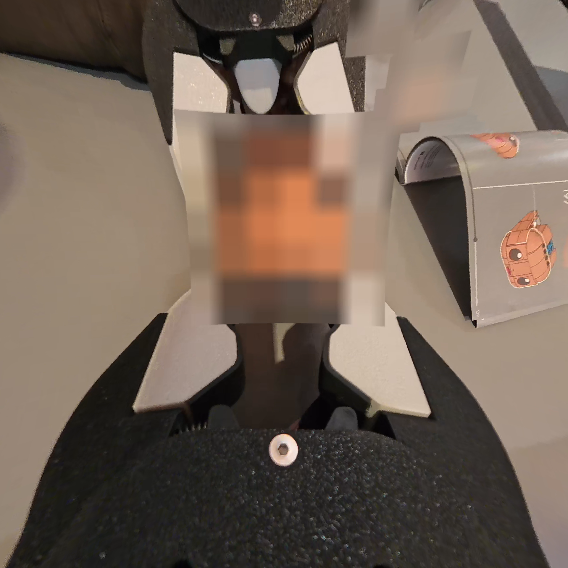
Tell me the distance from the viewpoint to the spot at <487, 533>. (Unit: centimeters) Its depth is about 4.1cm.
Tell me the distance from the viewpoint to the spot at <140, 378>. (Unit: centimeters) Its depth is about 6.7cm.
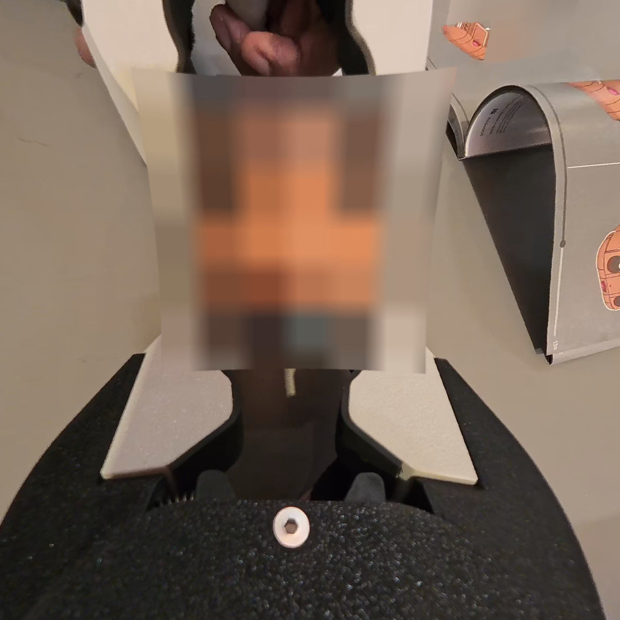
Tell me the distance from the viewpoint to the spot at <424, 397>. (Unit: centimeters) Its depth is about 8.1cm.
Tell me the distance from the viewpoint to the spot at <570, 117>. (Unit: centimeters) Its depth is about 15.3cm.
